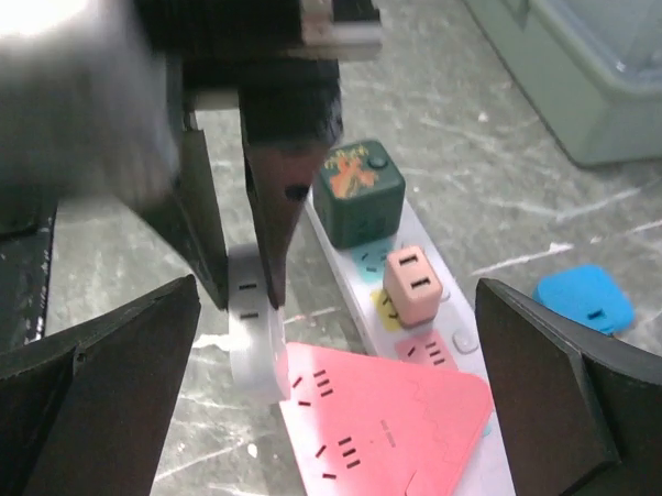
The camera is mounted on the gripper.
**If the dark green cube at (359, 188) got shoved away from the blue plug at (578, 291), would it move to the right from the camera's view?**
No.

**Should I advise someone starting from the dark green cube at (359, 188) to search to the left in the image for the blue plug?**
No.

